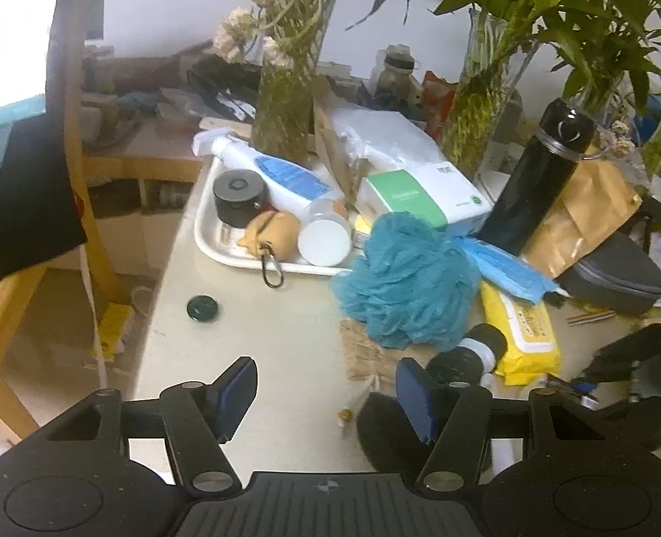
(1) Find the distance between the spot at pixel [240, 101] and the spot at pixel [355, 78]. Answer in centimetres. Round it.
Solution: My estimate is 33 cm.
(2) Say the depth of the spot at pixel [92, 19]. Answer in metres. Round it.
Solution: Roughly 0.46 m from the viewpoint.
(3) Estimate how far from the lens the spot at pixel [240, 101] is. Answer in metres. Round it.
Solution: It's about 0.66 m away.
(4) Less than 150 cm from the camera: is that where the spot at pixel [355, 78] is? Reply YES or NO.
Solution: YES
